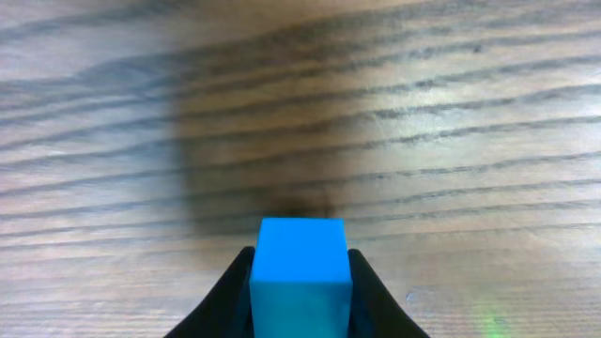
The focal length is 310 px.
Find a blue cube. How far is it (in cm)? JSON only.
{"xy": [301, 283], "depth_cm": 7.5}
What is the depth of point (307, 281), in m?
0.075
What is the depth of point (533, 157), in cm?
9.0
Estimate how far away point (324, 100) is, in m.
0.083
